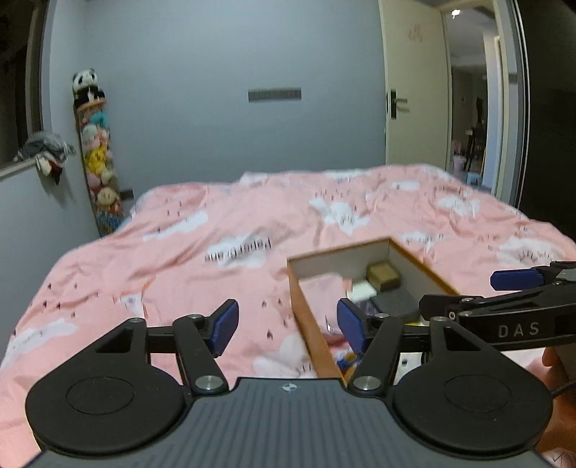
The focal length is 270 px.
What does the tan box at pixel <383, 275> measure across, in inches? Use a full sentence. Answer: Width-wise, the tan box at pixel <383, 275> comes in at 2.6 in.
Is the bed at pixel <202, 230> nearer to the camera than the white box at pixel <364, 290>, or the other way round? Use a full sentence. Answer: The white box at pixel <364, 290> and the bed at pixel <202, 230> differ in depth, and the closer of them is the white box.
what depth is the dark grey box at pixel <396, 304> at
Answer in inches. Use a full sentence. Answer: Looking through the camera, the dark grey box at pixel <396, 304> is about 17.7 in away.
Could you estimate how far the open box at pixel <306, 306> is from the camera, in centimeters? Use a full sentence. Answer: The z-distance from the camera to the open box at pixel <306, 306> is 37.2 cm.
